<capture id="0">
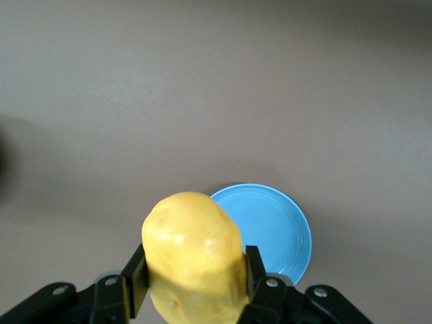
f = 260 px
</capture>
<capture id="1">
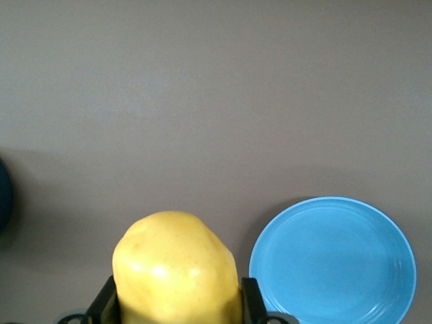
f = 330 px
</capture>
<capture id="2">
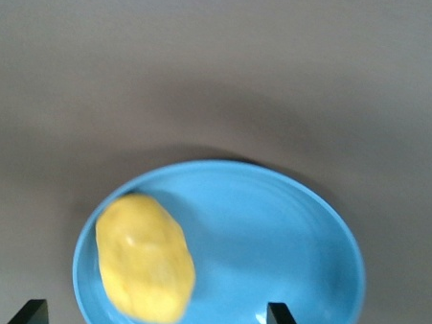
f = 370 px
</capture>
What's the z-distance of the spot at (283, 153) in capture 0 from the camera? 424 millimetres
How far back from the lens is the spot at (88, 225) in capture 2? 232 millimetres
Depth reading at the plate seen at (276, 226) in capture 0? 427 millimetres
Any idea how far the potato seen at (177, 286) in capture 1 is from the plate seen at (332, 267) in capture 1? 346 millimetres
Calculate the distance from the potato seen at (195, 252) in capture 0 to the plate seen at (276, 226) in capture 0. 329 millimetres
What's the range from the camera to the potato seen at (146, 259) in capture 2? 213 millimetres
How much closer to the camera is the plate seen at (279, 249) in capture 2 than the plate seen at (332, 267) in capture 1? 152 millimetres
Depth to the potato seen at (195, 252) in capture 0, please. 123 millimetres
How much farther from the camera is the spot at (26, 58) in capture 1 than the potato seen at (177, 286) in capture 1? 332 millimetres
